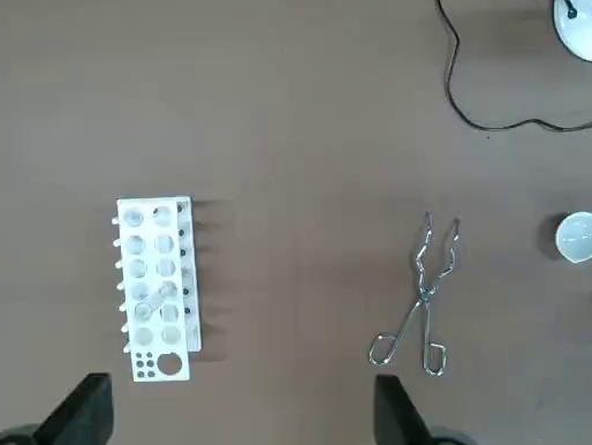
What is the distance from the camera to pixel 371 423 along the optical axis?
2.167 ft

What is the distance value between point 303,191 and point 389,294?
0.190 metres

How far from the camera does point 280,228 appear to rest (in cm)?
61.9

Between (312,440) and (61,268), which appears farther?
(312,440)

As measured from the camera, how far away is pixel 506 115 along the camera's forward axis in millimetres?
617

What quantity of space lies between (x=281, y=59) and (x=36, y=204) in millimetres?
389

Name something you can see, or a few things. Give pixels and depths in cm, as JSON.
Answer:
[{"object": "rack", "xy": [159, 287], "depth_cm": 52.4}]

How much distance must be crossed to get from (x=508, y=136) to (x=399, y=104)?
155 millimetres

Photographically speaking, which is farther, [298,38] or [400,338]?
[400,338]

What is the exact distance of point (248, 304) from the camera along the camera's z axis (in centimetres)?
62.9

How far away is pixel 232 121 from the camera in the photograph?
599 millimetres

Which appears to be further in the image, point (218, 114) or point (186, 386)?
point (186, 386)

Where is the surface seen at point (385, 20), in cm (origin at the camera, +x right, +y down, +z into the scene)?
(11.5, -26.3, 59.5)

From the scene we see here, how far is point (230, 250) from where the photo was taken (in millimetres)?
619

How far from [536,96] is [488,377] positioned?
1.310ft

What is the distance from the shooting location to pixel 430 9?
23.47 inches

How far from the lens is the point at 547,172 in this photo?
2.064 feet

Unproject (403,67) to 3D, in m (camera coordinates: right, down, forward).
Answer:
(0.141, -0.204, 0.603)
